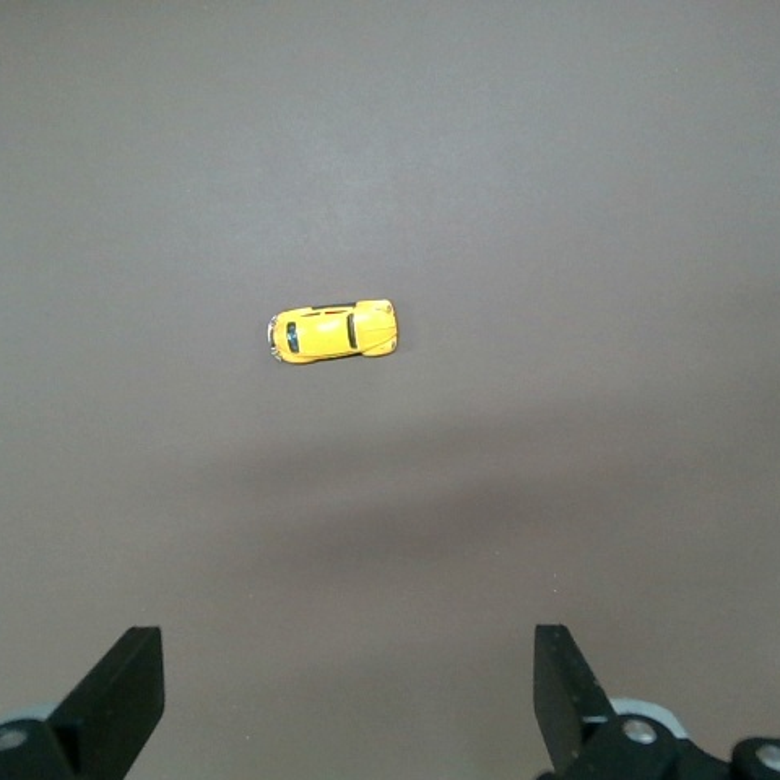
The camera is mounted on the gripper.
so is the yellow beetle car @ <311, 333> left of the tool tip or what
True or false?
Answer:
true
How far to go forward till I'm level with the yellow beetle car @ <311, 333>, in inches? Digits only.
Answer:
14.7
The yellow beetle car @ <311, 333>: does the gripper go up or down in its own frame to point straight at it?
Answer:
up
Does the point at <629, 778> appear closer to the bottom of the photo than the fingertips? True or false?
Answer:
true
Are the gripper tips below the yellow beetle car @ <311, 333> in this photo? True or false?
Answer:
true
